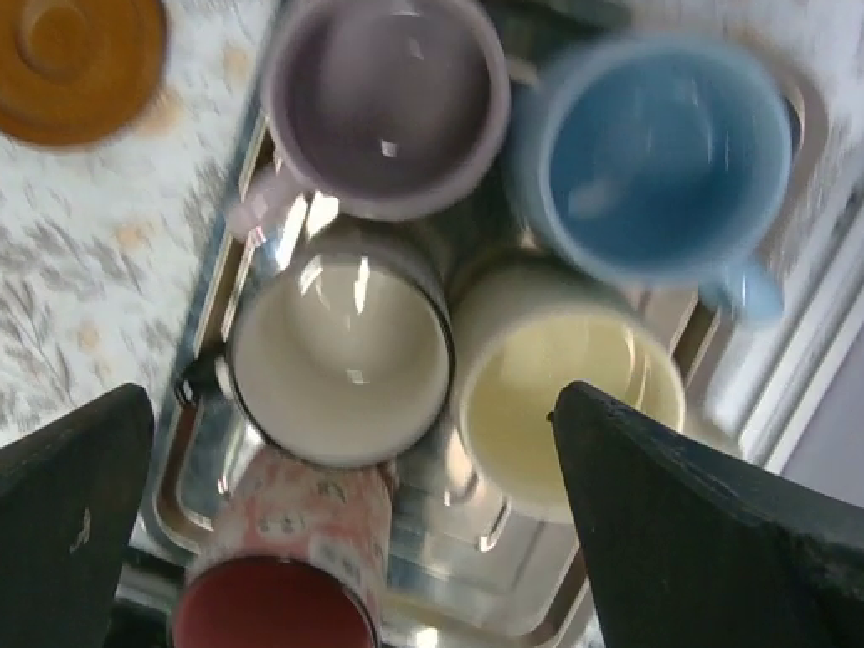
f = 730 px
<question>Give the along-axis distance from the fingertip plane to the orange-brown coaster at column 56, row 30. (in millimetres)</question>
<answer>about 245 millimetres</answer>
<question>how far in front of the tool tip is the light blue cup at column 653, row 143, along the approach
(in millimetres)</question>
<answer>about 197 millimetres</answer>
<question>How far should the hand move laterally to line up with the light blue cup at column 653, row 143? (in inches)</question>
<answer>right 5.6 inches</answer>
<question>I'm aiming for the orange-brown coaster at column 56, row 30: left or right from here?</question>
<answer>left</answer>
